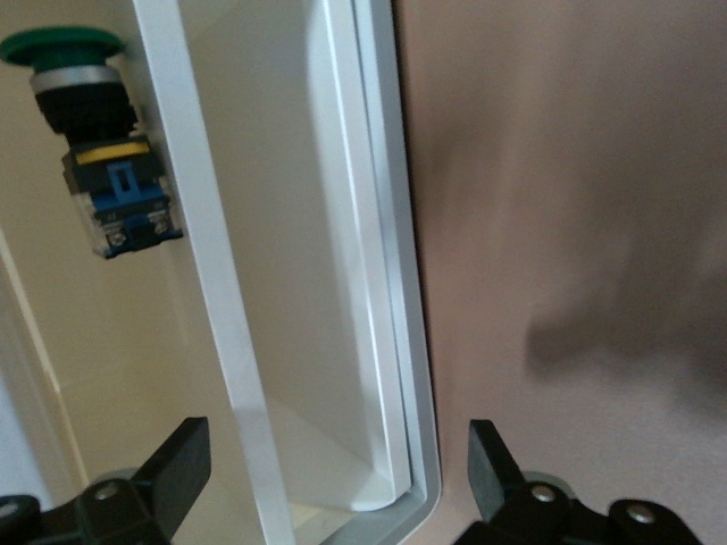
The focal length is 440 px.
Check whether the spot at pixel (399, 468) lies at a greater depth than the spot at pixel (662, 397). yes
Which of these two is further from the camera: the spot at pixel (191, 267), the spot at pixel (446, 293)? the spot at pixel (446, 293)
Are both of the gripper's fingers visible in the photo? Yes, both gripper fingers are visible along the bottom edge.
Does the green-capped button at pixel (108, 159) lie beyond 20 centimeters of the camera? no
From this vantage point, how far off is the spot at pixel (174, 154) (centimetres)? 13.8 centimeters
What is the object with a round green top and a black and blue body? It is a push-button switch.
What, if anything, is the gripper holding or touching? Nothing visible.
